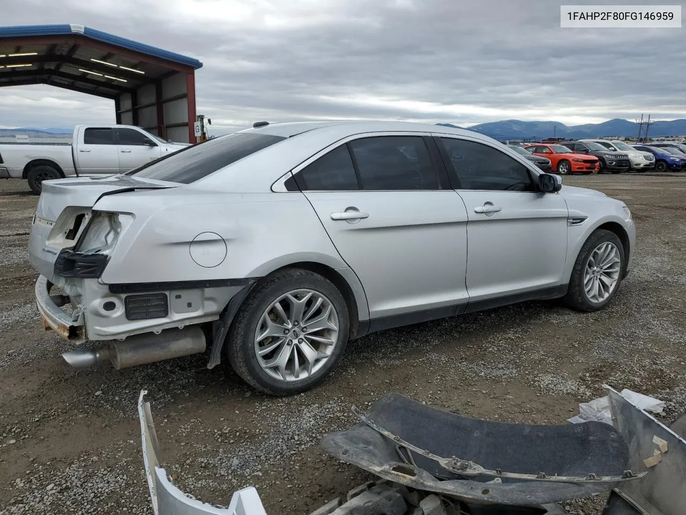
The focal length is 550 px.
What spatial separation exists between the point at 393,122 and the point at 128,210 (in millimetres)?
1985

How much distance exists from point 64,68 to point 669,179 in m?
24.3

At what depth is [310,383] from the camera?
128 inches

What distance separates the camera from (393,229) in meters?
3.43

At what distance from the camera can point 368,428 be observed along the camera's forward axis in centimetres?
244

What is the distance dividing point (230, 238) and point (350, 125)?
48.9 inches

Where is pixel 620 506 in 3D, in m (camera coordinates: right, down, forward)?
(0.97, 0.87, 1.92)

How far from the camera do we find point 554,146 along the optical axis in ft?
83.0

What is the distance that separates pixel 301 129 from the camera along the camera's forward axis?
139 inches

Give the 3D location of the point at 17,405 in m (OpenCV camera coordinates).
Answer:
(-1.86, 0.84, 3.14)

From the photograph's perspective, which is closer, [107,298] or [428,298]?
[107,298]

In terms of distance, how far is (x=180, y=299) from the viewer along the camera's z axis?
9.24ft

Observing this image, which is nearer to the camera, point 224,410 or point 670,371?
point 224,410

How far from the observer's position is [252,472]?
100 inches

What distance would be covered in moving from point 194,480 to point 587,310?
3620 millimetres

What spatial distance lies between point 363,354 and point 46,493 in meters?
2.12

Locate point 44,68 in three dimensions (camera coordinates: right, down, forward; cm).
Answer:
(-1199, -758, 2205)

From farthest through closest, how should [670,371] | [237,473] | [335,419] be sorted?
[670,371], [335,419], [237,473]

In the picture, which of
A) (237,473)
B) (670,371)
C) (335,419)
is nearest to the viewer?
(237,473)

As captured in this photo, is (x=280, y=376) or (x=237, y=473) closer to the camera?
(x=237, y=473)

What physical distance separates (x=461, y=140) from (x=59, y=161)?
40.1ft

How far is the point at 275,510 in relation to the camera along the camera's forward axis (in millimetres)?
2297

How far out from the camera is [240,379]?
3.46 m
